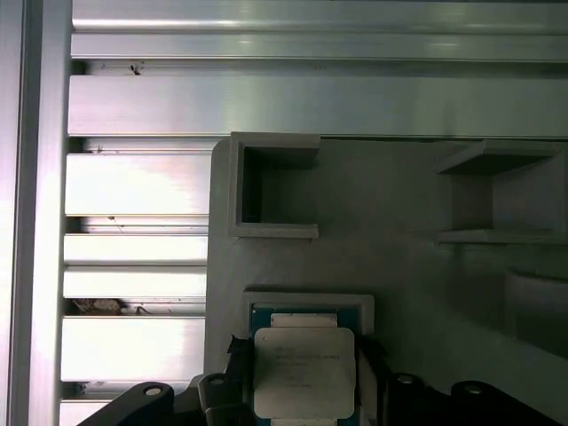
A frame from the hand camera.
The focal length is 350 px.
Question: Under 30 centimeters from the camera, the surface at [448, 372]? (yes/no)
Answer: yes

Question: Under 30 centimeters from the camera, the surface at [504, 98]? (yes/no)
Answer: yes

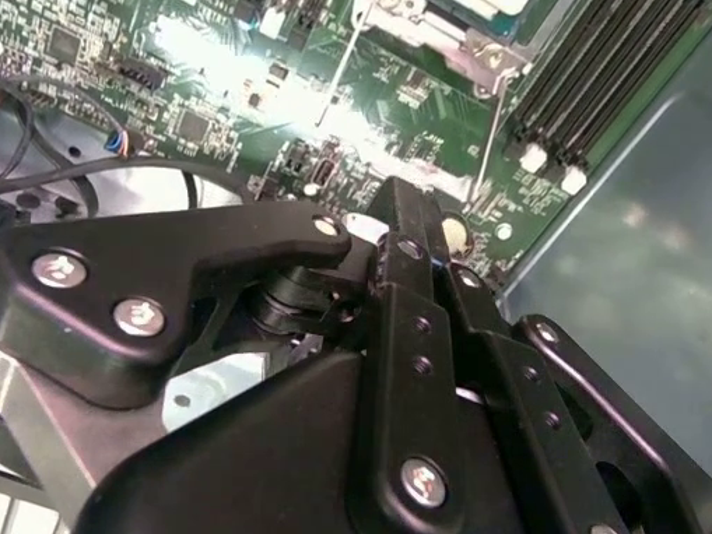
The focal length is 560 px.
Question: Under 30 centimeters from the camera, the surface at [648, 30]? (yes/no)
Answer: yes

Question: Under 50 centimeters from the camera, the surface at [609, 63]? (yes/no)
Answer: yes

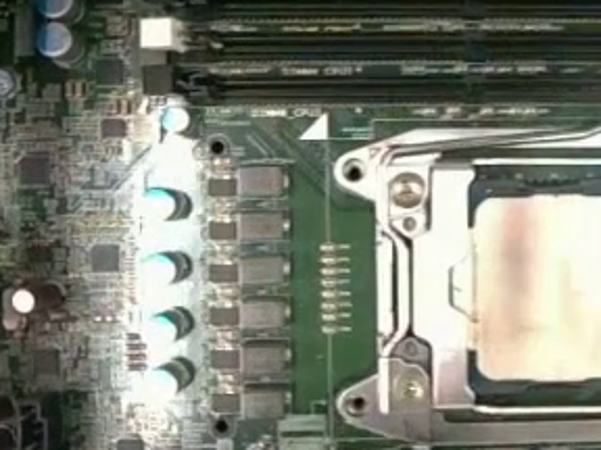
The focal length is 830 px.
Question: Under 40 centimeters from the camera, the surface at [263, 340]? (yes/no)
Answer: yes

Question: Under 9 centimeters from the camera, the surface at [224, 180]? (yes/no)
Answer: no

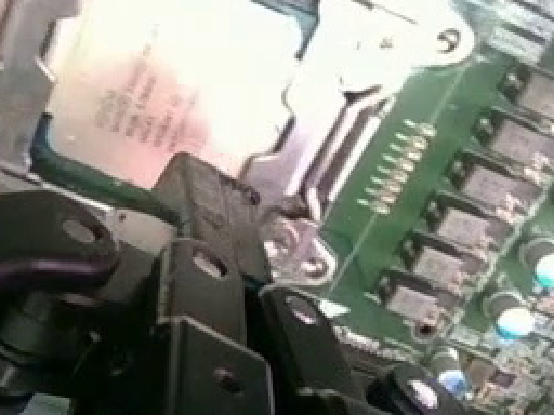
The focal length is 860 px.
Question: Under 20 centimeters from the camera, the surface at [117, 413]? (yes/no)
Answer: yes

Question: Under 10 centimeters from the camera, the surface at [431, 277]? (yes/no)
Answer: no

